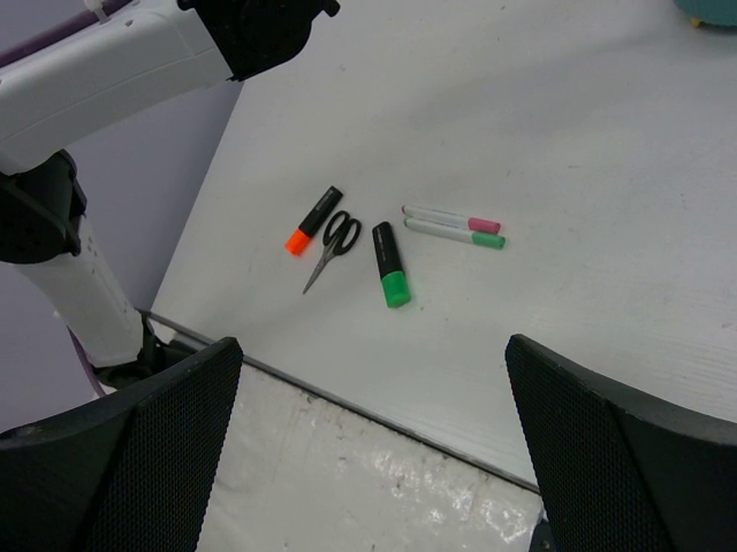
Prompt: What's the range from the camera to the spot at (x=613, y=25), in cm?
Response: Somewhere near 43.4 centimetres.

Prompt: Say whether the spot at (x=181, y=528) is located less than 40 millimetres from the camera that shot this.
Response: No.

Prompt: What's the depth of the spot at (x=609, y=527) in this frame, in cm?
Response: Around 8.3 centimetres.

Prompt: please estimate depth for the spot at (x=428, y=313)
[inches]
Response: Somewhere near 17.8 inches.

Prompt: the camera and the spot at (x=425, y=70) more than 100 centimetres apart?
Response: No.

